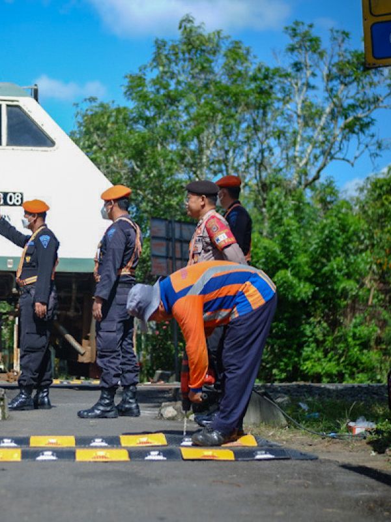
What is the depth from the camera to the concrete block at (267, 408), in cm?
746.5
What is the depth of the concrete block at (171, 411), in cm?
794.5
